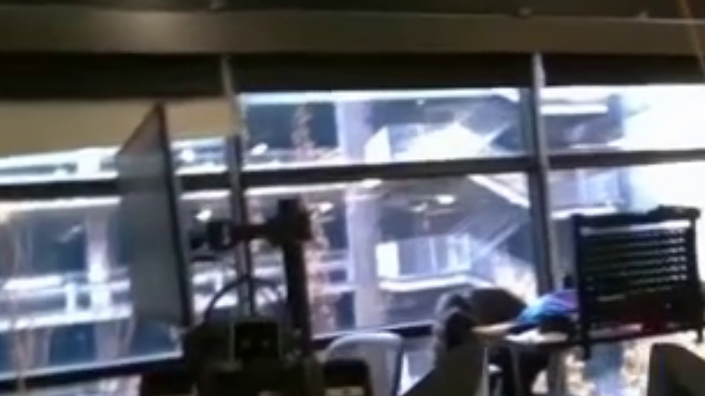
Estimate, in the real 3D scene, the distance from the point at <522, 8> to the point at <680, 133>. I need it in m. Number only.
Answer: 1.22
Is the distance from the camera to the point at <147, 228> greater than the distance to the point at <522, 8>? Reply YES or NO.
Answer: NO
Is the point at <680, 133> farther from the camera than the point at <73, 170>, or is it the other way around?
Answer: point at <680, 133>
Report the depth value at the point at <418, 1>. I need it in m. Number only.
Answer: 3.84
